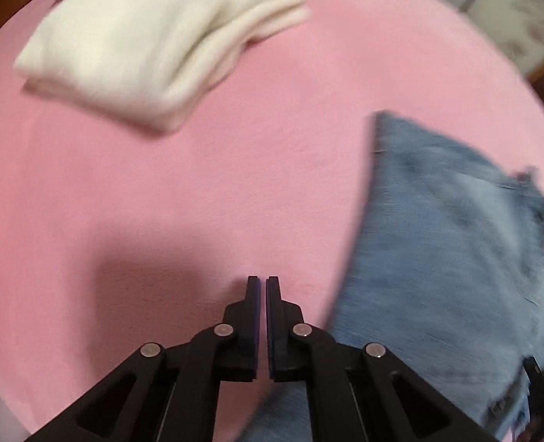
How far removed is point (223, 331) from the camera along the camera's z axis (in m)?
0.071

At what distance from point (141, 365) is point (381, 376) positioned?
6.9 centimetres

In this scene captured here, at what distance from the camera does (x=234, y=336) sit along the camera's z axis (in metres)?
0.070

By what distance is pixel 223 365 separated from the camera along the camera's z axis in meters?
0.060

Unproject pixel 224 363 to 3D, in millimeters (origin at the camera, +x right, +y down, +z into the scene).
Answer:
(-14, 42, 61)

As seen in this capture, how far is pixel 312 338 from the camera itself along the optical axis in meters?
0.069

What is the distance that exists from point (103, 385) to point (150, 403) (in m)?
0.016

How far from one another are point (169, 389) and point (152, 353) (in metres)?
0.013

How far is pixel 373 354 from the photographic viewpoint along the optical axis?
0.199 feet

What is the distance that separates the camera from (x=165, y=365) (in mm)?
57

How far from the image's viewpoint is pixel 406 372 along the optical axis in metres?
0.052

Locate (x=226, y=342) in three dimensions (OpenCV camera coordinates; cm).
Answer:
(-1.4, 3.8, 6.7)

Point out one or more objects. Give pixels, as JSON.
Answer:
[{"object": "jeans", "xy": [443, 245]}, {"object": "bare pink sheet", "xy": [153, 186]}, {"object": "folded white garment", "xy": [160, 39]}]

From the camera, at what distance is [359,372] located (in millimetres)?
58
